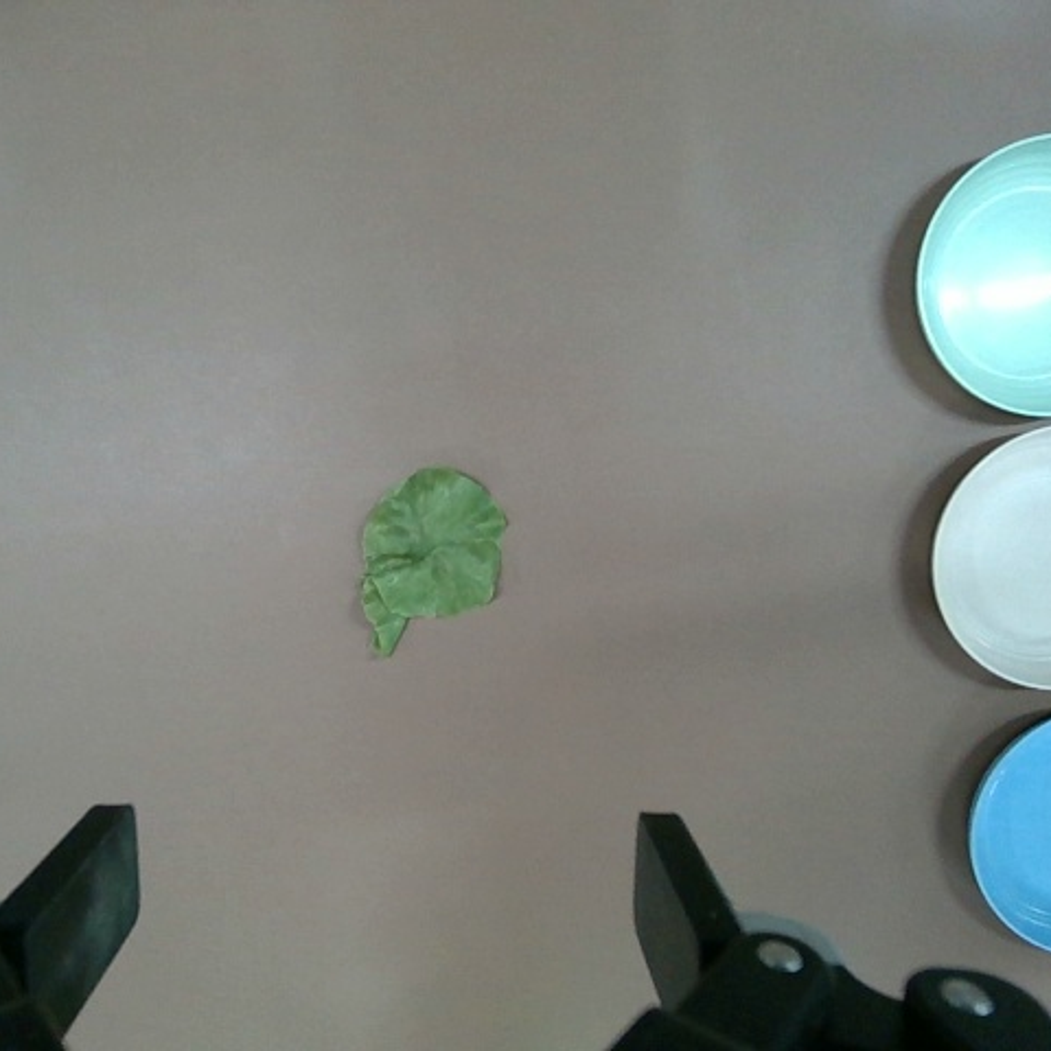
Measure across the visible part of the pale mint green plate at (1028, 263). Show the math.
True size ≈ 19.2 cm
Opposite edges: (1026, 141), (1026, 414)
Size in the image = 414 − 141 = 273 px
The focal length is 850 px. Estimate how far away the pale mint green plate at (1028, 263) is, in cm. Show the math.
Depth = focal length × true size ÷ size in the image = 850 × 19.2 ÷ 273 = 59.8 cm
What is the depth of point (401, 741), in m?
0.660
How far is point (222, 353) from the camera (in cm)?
63.3
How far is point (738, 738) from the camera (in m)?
0.657
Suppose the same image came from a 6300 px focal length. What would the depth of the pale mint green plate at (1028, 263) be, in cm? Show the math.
Depth = focal length × true size ÷ size in the image = 6300 × 19.2 ÷ 273 = 443.1 cm
